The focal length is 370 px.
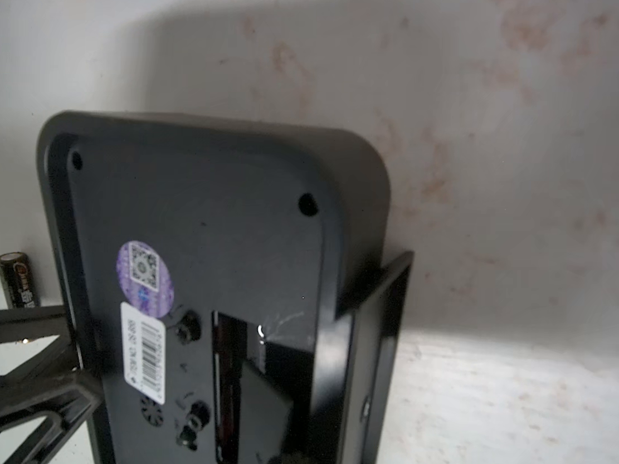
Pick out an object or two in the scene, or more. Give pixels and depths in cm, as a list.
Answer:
- battery [15, 277]: 19.1 cm
- small flat black cover [264, 423]: 9.2 cm

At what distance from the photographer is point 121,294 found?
11.3cm

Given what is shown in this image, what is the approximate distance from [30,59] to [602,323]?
220mm

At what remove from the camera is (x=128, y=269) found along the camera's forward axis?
0.359ft

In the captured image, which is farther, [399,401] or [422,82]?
[399,401]

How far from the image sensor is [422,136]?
103 mm

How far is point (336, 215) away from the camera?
0.076 metres

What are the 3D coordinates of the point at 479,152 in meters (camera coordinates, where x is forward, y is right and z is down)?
(0.099, 0.042, -0.018)

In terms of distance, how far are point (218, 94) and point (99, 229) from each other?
2.17 inches

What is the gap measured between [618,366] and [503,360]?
0.082 ft

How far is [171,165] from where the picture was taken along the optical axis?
3.71 inches

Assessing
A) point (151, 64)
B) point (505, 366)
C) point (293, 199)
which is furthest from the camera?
point (151, 64)

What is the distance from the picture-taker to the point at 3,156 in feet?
0.608

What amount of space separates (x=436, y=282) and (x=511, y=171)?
1.32 inches

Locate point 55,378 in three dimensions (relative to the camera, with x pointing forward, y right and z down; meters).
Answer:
(0.107, -0.078, 0.042)

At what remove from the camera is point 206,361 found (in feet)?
0.338

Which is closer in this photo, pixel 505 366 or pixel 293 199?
pixel 293 199

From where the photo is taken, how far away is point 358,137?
0.107 m
